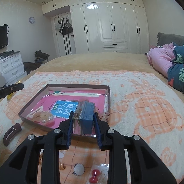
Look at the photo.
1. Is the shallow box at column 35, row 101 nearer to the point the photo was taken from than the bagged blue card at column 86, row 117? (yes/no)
no
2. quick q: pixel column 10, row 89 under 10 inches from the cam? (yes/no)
yes
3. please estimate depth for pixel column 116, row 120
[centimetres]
24.5 centimetres
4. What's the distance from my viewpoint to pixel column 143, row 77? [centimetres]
49.3 centimetres
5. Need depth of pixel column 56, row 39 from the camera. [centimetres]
274.0 centimetres
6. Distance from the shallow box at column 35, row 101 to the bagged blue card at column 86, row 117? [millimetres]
322 millimetres
